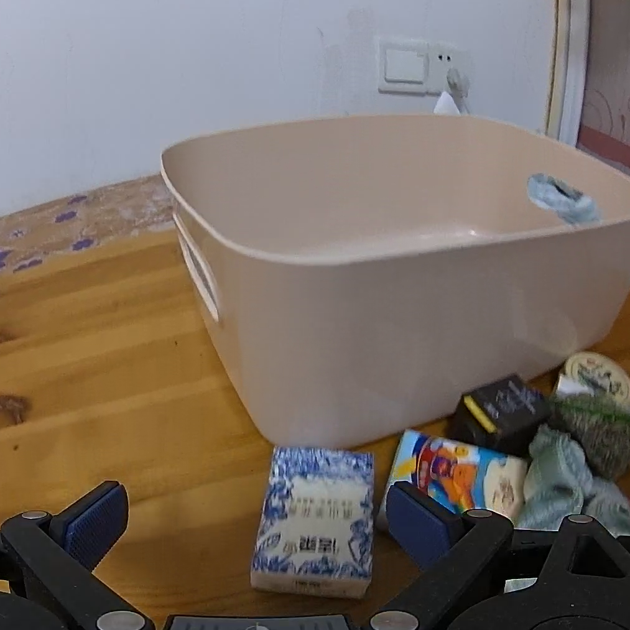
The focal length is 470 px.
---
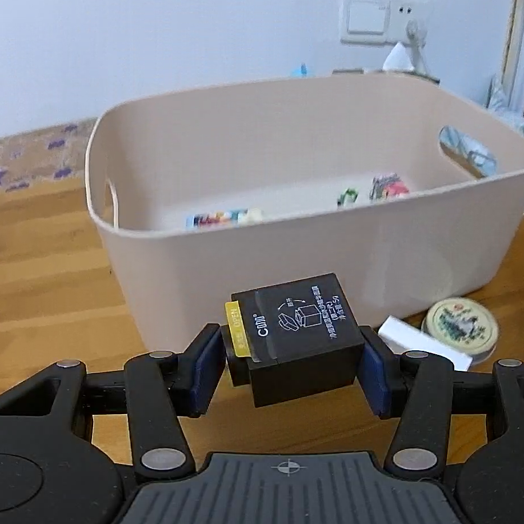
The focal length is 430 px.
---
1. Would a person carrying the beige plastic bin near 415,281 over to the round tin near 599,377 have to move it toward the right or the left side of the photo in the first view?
right
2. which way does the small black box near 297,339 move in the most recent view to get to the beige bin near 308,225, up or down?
up
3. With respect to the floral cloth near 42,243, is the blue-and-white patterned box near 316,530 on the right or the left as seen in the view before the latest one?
right
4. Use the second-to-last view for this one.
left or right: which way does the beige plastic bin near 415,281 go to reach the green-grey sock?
right
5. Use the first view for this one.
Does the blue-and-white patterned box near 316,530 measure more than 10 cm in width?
No.
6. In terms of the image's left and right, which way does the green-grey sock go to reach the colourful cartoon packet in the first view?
left
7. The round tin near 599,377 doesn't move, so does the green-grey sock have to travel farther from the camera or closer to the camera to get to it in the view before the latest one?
farther
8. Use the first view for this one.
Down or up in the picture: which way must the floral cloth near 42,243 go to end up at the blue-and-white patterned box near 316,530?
down
